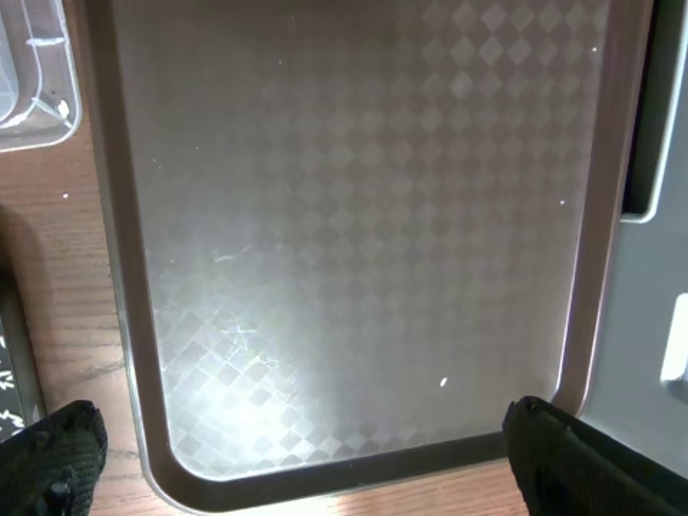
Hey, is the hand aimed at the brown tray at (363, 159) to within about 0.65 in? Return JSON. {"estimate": false}
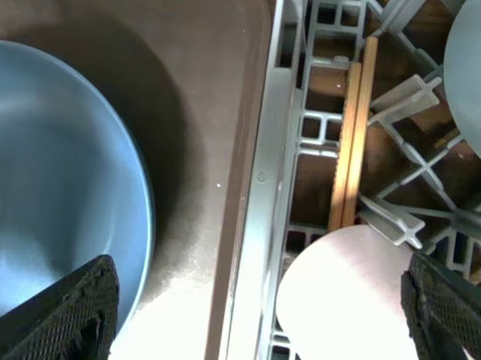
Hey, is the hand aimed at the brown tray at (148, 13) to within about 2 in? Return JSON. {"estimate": false}
